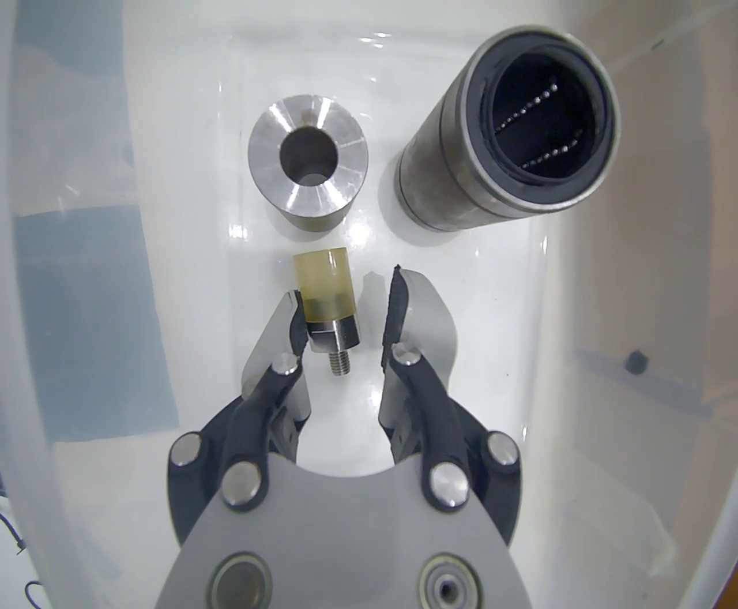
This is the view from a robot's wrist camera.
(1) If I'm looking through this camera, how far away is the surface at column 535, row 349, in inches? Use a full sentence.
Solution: The surface at column 535, row 349 appears at a camera distance of 6.1 inches.
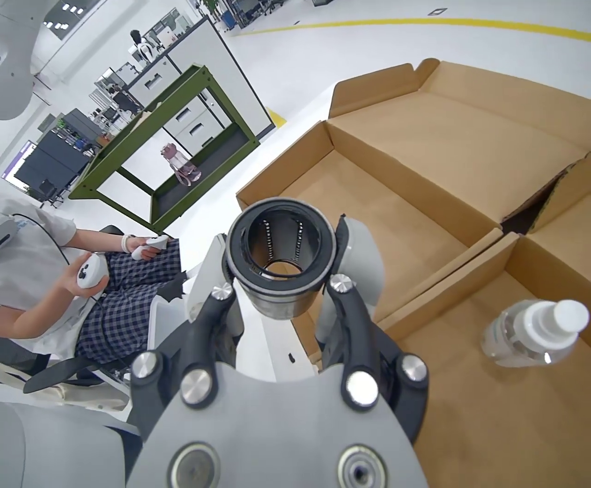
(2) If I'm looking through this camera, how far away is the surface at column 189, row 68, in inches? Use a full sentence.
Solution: The surface at column 189, row 68 appears at a camera distance of 36.7 inches.
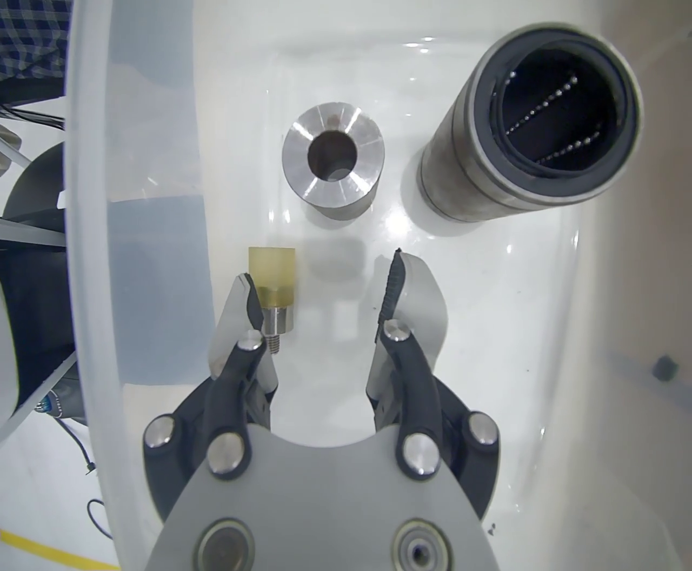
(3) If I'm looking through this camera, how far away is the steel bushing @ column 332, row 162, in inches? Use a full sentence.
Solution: The steel bushing @ column 332, row 162 appears at a camera distance of 4.2 inches.
